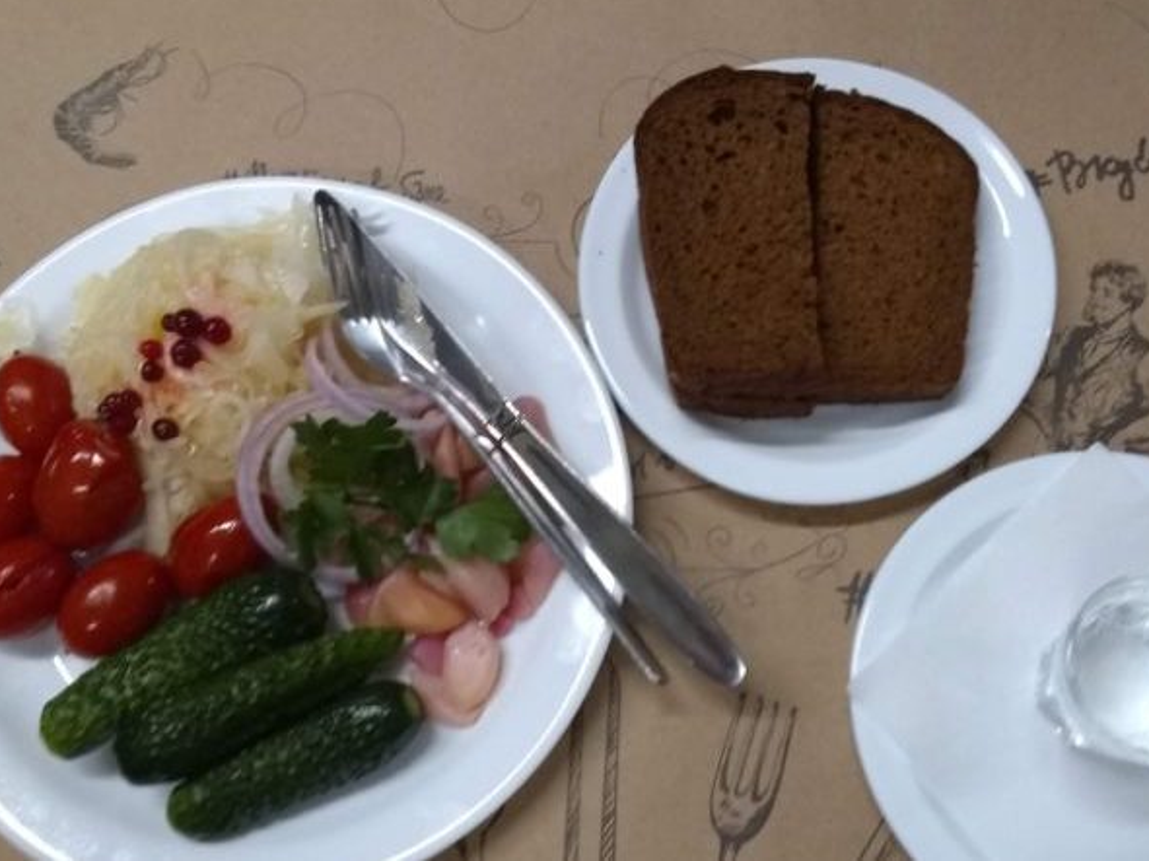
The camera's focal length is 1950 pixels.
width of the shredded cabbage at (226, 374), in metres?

About 0.083 m.

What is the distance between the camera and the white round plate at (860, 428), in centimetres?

The depth is 67.5 cm.

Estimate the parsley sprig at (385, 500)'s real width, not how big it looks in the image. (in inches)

Around 1.9 in across.

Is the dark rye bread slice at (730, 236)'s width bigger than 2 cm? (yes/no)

yes

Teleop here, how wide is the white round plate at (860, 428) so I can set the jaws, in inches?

roughly 6.2 in

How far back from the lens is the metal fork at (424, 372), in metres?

It's 0.666 m away.

